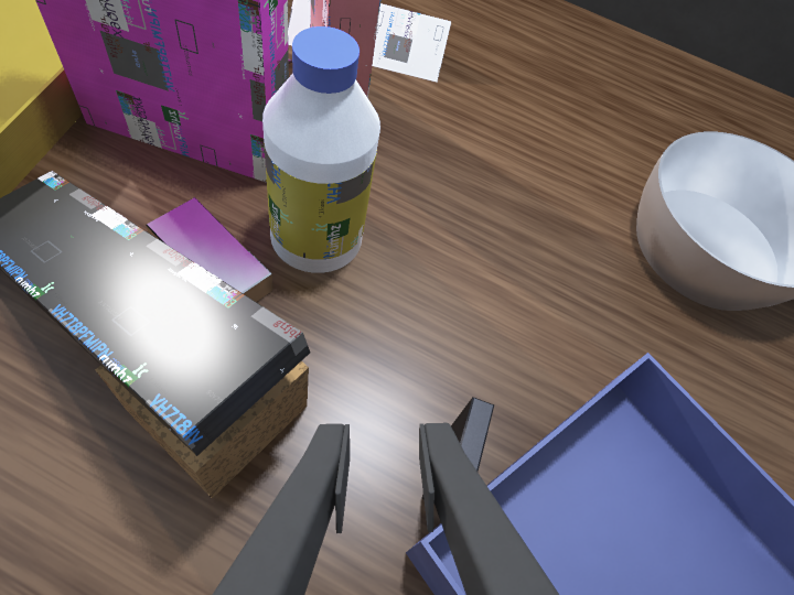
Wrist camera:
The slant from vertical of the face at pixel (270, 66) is 0°.
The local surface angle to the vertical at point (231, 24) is 0°.
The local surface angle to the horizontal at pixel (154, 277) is 20°.
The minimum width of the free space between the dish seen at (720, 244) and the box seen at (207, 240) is 25.3 centimetres.
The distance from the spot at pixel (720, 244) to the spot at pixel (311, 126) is 32.5 centimetres.
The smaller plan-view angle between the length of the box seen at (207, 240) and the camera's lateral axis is 44°.
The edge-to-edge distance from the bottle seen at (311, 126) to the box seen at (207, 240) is 1.9 centimetres.
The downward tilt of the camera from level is 58°.
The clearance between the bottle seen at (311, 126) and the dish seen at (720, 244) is 19.2 centimetres.
